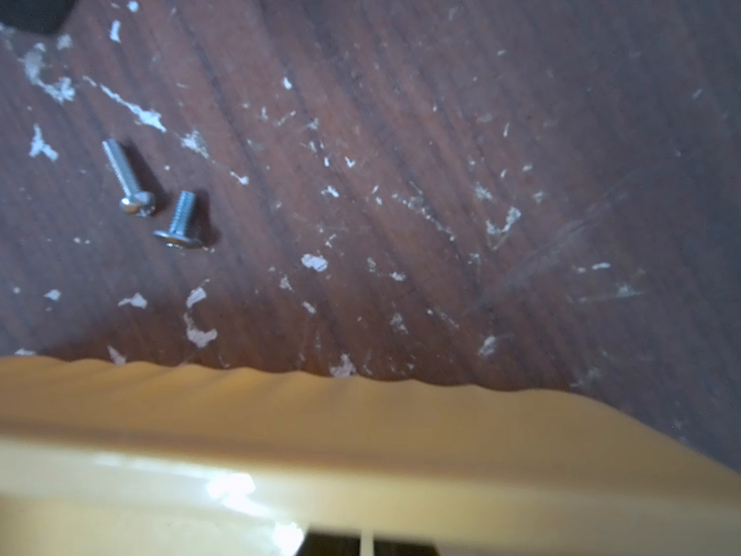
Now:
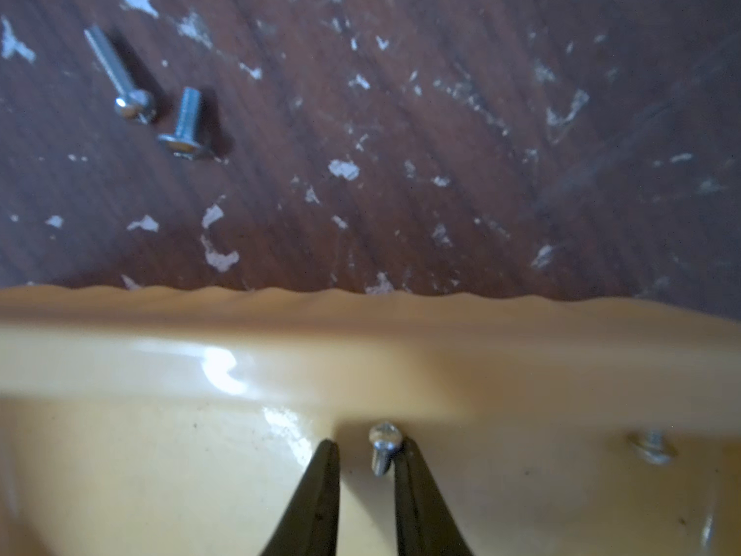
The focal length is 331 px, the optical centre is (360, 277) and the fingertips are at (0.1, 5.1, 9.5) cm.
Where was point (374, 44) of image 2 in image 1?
[343, 163]
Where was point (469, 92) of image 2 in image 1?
[421, 204]
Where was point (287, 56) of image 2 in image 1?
[271, 168]
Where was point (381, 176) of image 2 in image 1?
[346, 270]
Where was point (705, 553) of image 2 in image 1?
out of view
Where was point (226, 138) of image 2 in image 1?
[214, 231]
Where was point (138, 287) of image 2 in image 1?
[122, 359]
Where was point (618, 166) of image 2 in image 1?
[548, 270]
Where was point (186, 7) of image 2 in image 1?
[190, 126]
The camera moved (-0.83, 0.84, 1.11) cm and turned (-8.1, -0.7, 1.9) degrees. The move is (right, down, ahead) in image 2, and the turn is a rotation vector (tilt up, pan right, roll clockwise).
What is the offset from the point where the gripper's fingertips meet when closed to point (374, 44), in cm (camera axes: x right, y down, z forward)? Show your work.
In image 1: (343, 163)
Lens distortion: small, but non-square pixels can throw off triangulation
Depth ≈ 7.9 cm
Right of the camera ≈ 0.3 cm
Down from the camera ≈ -5.2 cm
Offset = (right, down, depth) − fingertips = (0.3, -5.2, 7.9) − (0.1, 5.1, 9.5) = (0.2, -10.3, -1.6) cm
Between the fingers? no
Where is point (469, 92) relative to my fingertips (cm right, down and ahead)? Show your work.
In image 1: (421, 204)
Lens distortion: small, but non-square pixels can throw off triangulation
Depth ≈ 7.9 cm
Right of the camera ≈ 2.6 cm
Down from the camera ≈ -4.1 cm
Offset = (right, down, depth) − fingertips = (2.6, -4.1, 7.9) − (0.1, 5.1, 9.5) = (2.5, -9.2, -1.6) cm
Between the fingers? no
